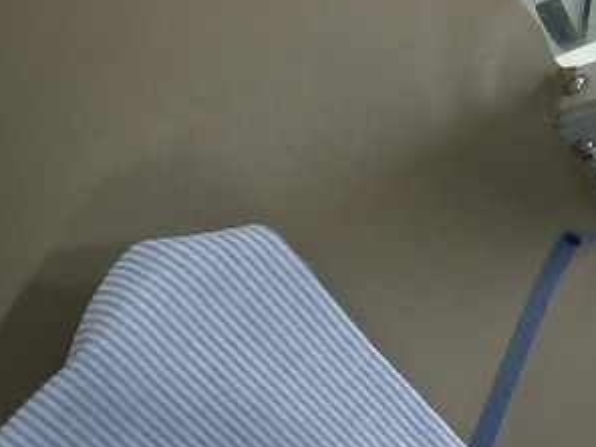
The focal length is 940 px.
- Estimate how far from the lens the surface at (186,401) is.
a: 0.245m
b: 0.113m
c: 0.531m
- a
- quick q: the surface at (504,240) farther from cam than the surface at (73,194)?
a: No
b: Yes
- b
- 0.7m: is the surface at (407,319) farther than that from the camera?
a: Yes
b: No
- b
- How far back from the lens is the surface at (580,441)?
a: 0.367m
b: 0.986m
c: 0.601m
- a
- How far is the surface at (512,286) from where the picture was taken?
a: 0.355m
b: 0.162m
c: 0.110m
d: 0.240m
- a
